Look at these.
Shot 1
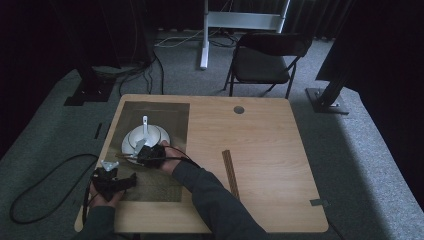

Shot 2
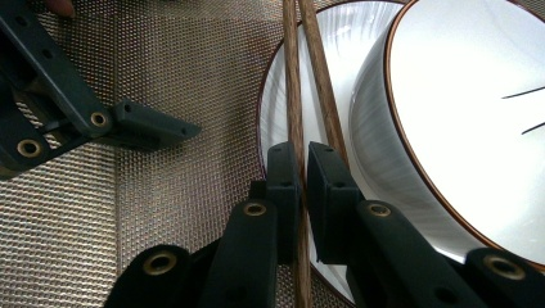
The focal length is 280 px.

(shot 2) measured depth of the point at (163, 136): 118mm.
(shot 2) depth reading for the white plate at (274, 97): 126mm.
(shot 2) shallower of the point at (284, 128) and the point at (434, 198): The point at (434, 198).
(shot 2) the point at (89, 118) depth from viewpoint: 91mm.
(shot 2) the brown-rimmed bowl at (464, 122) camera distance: 128mm.
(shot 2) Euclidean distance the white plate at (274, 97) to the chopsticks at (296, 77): 13mm.
